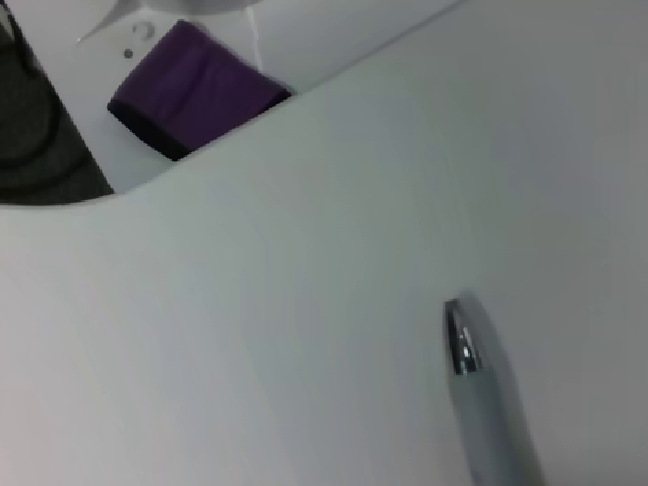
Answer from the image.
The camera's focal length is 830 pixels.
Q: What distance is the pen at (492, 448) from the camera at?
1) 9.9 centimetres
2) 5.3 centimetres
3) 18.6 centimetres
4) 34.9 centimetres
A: 3
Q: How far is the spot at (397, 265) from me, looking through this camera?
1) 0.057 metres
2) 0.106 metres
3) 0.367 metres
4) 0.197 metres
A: 4
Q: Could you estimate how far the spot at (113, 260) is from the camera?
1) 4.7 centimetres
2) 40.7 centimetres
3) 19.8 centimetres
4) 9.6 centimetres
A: 3
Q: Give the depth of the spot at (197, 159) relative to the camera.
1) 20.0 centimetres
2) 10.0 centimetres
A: 1
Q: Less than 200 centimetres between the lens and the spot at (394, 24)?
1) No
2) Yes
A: 2
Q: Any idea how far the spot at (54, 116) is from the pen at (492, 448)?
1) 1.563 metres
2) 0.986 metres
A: 2
